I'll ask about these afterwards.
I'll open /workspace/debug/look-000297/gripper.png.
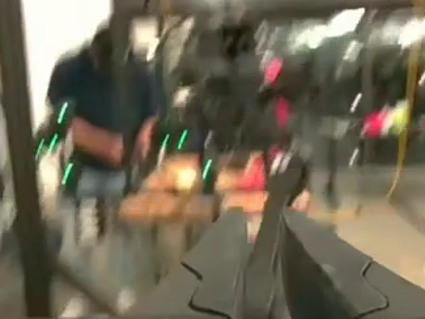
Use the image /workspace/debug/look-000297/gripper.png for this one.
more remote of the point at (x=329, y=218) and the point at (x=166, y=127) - The point at (x=329, y=218).
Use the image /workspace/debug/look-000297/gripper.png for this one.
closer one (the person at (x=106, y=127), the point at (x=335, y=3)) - The person at (x=106, y=127).
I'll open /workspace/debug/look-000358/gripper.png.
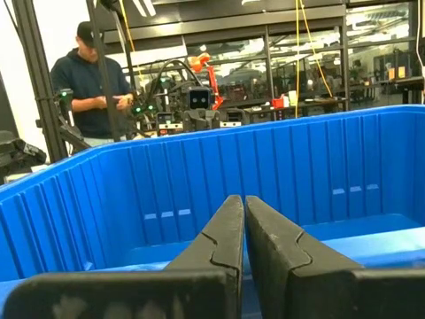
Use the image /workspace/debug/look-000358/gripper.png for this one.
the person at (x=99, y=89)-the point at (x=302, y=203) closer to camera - The point at (x=302, y=203).
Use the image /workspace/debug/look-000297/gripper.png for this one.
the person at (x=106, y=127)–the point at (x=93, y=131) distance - 0.06 m.
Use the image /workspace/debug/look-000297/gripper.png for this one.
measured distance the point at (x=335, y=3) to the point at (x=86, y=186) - 3.89 m.
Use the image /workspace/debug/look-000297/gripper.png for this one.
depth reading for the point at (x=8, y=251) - 2.43 m.
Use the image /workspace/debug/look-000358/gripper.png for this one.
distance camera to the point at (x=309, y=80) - 5.09 m.
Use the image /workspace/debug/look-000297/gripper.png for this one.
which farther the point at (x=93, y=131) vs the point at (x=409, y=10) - The point at (x=409, y=10).
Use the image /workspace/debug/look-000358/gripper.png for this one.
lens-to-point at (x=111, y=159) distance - 0.50 m.
